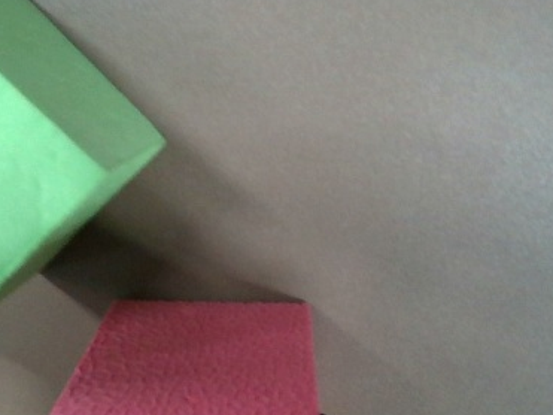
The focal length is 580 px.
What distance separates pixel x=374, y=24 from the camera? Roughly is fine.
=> 15 cm.
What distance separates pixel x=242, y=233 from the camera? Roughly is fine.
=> 17 cm.
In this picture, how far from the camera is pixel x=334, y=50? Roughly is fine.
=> 16 cm.
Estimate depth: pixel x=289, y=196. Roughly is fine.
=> 17 cm.
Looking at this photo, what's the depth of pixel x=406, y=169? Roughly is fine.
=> 16 cm.
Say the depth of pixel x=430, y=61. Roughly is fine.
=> 16 cm.
